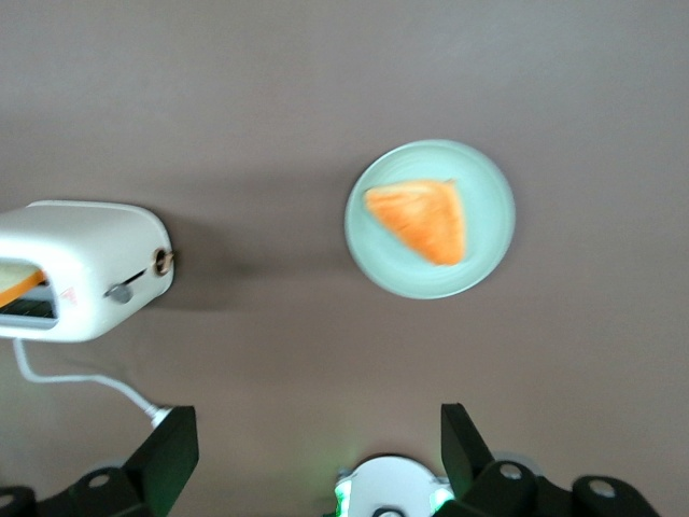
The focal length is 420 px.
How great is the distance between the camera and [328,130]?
51.0 cm

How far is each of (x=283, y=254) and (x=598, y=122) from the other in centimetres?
41.6

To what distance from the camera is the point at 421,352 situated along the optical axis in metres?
0.599

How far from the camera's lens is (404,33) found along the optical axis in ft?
1.516

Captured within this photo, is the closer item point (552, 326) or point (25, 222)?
point (25, 222)

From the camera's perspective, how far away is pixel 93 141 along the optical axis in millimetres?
557

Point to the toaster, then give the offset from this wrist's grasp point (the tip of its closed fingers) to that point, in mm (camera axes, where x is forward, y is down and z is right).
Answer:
[81,259], offset (288, -54, -279)

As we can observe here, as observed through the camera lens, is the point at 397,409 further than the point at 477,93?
Yes

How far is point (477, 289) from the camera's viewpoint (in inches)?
21.78

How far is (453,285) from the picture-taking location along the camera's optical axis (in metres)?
0.543

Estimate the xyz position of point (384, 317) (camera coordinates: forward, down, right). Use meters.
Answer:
(0.587, 0.082, 0.050)

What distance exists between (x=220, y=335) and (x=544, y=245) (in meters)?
0.478

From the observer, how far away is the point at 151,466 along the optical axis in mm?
106

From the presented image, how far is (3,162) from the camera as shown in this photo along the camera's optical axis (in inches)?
23.08

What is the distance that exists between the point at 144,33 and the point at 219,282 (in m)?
0.332

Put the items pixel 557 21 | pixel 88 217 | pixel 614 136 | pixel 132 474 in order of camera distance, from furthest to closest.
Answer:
pixel 88 217, pixel 614 136, pixel 557 21, pixel 132 474

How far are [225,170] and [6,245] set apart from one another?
25.1 centimetres

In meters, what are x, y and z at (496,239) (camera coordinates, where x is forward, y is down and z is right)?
(0.513, -0.024, 0.183)
